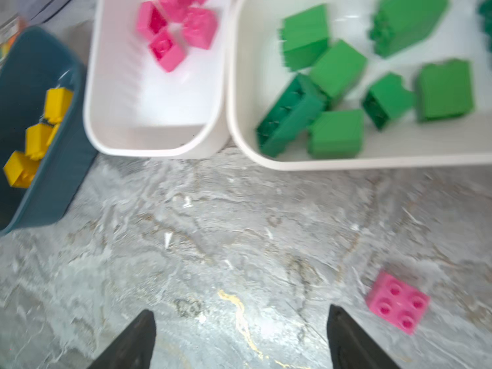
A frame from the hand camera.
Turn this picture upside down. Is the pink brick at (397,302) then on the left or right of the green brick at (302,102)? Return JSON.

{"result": "left"}

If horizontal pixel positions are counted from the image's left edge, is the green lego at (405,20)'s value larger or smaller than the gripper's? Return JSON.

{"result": "larger"}

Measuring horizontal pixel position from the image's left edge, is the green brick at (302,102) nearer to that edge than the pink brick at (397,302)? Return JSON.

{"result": "yes"}

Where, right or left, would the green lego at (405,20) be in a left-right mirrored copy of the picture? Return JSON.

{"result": "left"}

